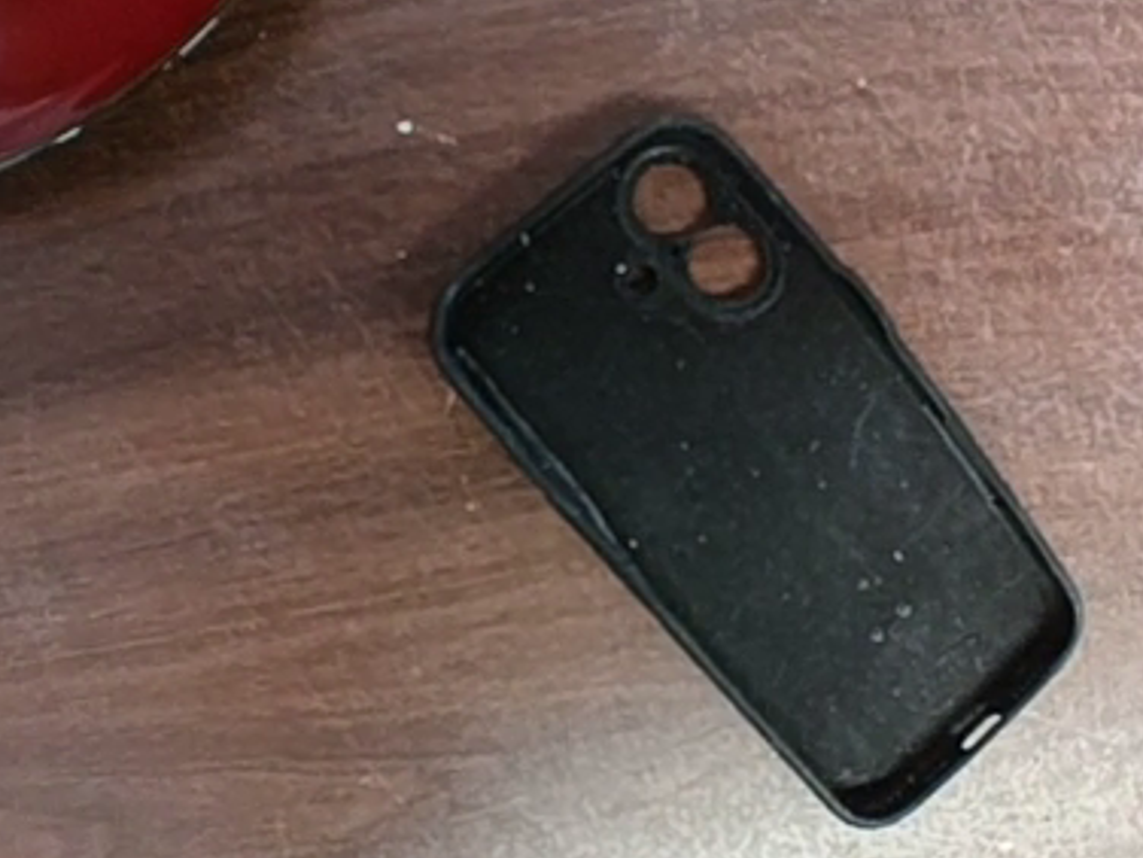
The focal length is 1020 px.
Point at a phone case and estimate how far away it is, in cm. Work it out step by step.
Pixel: (761, 485)
Opposite edges: (632, 592), (905, 346)
Apparent size = sqrt((905 - 632)^2 + (592 - 346)^2) = 367 px
Actual size ≈ 7.9 cm
Distance from the camera = focal length * actual size / apparent size = 1020 * 7.9 / 367 = 22.0 cm
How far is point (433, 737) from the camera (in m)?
0.212
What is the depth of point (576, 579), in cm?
21.3
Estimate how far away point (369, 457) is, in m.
0.205
